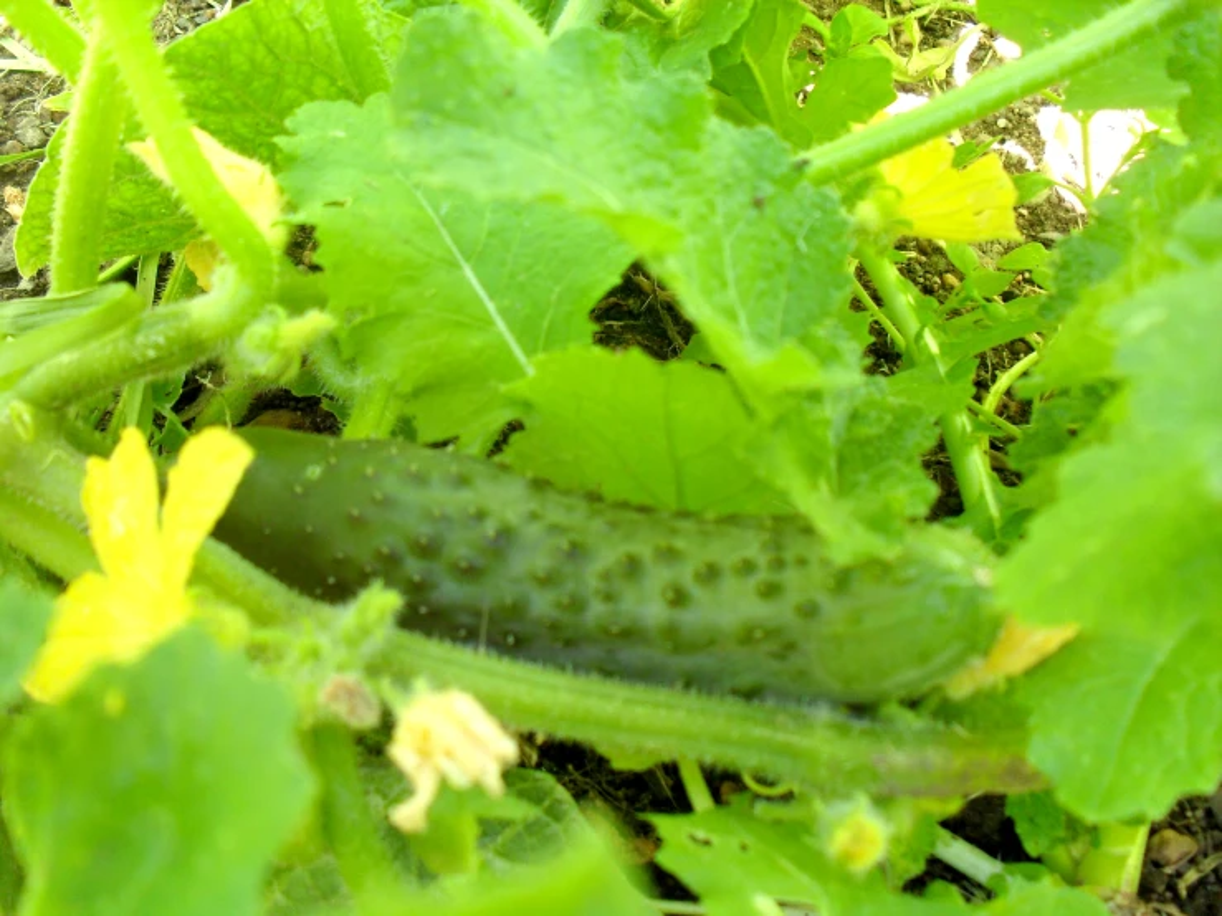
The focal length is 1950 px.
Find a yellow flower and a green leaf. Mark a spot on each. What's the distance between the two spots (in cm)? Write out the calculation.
Yellow flower: pixel (138, 554), depth ≈ 36.5 cm
Green leaf: pixel (640, 184), depth ≈ 38.3 cm
Gap across the image ≈ 11.8 cm
Depth gap = 38.3 − 36.5 = 1.8 cm
Straight-line distance = √(gap across the image² + depth gap²) = √(11.8² + 1.8²) = 11.9 cm
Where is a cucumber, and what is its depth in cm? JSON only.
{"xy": [606, 574], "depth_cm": 40.6}
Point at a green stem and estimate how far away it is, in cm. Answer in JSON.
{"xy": [711, 726], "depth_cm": 39.9}
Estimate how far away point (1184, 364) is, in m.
0.313
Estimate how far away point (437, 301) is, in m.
0.445
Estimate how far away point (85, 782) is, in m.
0.303
